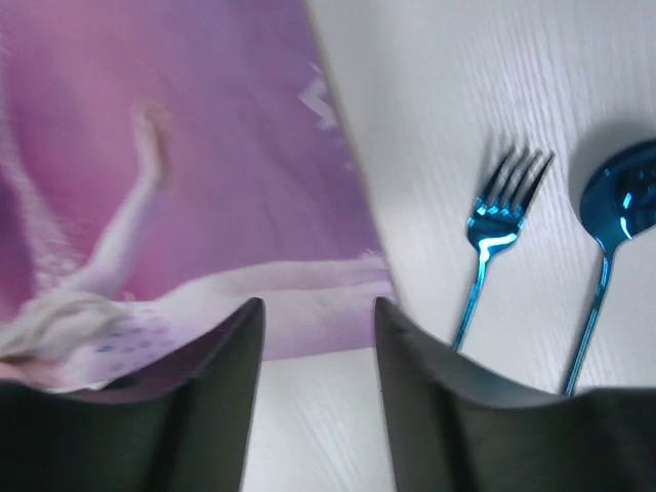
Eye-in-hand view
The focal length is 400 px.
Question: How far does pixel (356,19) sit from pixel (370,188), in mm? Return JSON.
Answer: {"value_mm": 73}

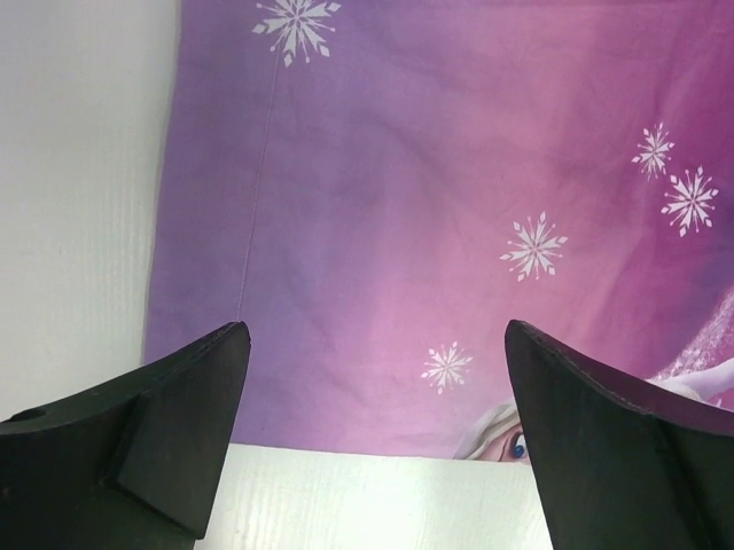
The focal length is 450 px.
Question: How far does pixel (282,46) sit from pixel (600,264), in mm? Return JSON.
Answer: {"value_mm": 228}

